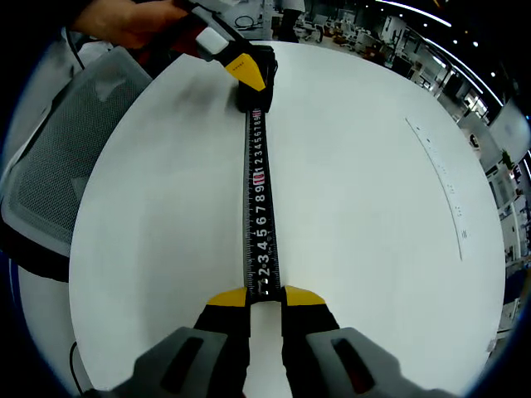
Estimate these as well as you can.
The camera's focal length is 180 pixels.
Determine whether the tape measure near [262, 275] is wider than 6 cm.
No

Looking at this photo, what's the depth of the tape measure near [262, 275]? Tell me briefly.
Its depth is about 11.6 cm.

